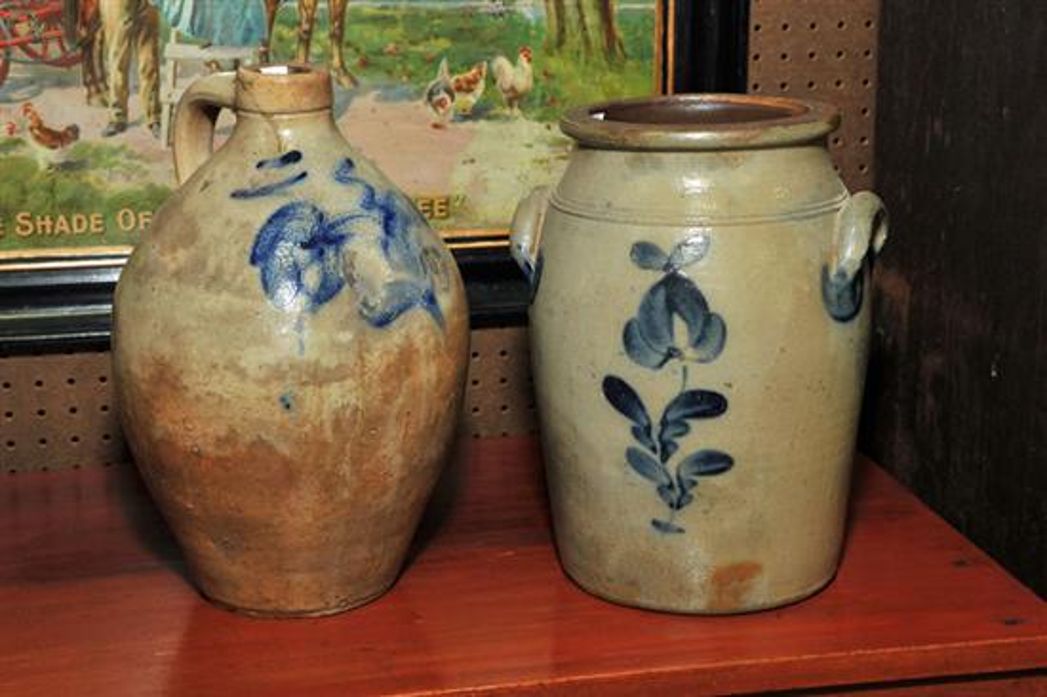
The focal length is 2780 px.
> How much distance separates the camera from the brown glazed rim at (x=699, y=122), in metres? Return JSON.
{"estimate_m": 1.93}
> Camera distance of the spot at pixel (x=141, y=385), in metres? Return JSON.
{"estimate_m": 1.79}
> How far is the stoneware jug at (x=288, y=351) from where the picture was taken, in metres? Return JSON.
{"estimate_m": 1.76}
